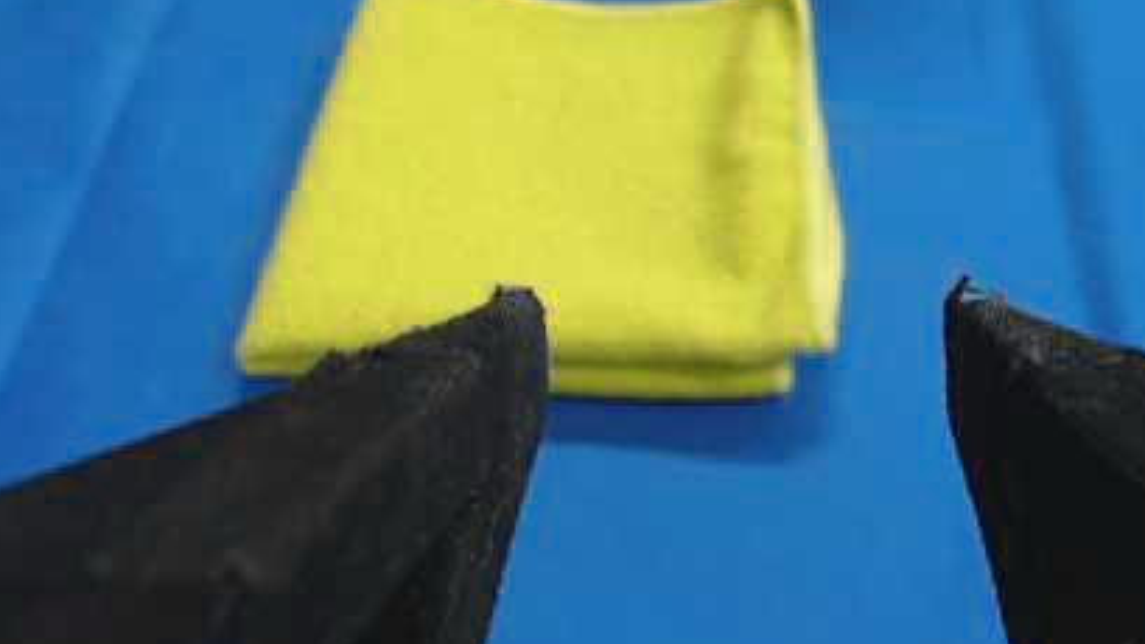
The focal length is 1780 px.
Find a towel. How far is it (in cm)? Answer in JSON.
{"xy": [558, 203], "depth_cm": 48.4}
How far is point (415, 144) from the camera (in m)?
0.50
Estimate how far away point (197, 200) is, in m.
0.50
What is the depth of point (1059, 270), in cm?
49.4
